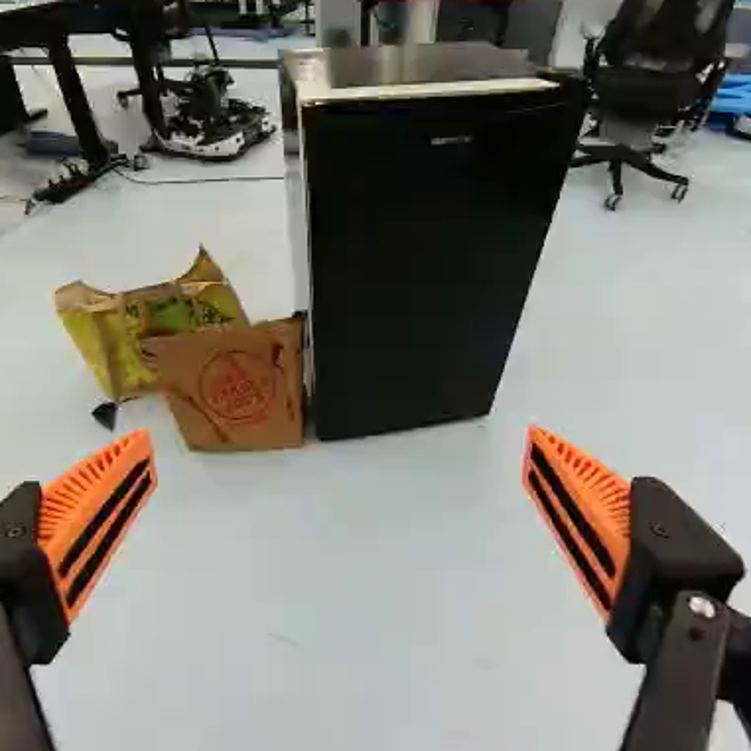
For my lab report, what is the width of the brown bag at [239, 387]? -> 32.1 centimeters.
If I'm looking through this camera, how far away is the brown bag at [239, 387]? -> 108.7 centimeters.
